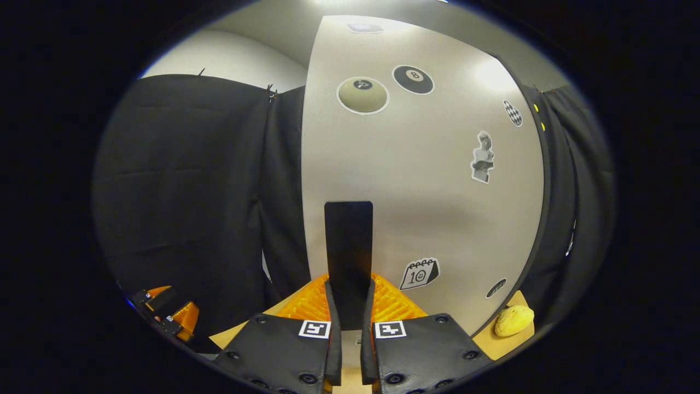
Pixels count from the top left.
### Give me the range from the camera to the surface at column 308, row 158.
A: 8.8 cm
B: 13.4 cm
B

### Give me the range from the camera to the surface at column 461, row 151.
A: 14.8 cm
B: 7.6 cm
C: 3.9 cm
D: 28.9 cm
A

### Give me the range from the camera to the surface at column 372, row 158.
A: 14.1 cm
B: 6.8 cm
C: 3.2 cm
A

### Give me the range from the camera to the surface at column 326, row 172.
A: 26.9 cm
B: 13.7 cm
B

### Give me the range from the camera to the surface at column 381, row 205.
A: 57.5 cm
B: 14.3 cm
C: 28.7 cm
B

